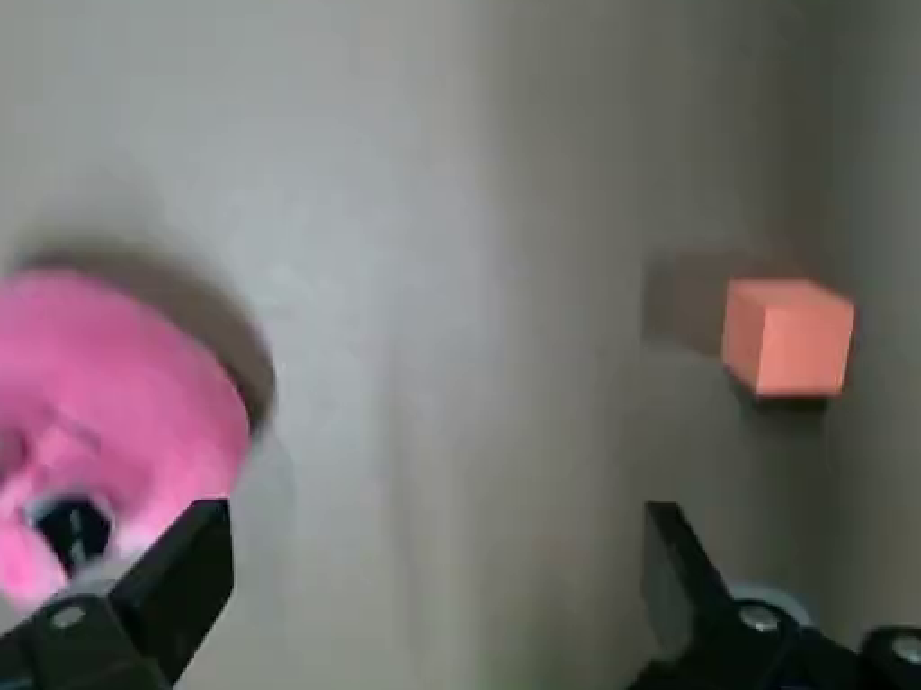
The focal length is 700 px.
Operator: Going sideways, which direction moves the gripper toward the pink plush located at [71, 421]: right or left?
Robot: Left
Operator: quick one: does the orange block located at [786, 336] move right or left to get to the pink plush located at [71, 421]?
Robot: Left
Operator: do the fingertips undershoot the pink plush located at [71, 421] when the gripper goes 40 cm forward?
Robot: No
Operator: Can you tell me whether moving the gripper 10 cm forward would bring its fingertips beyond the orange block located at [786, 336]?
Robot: No
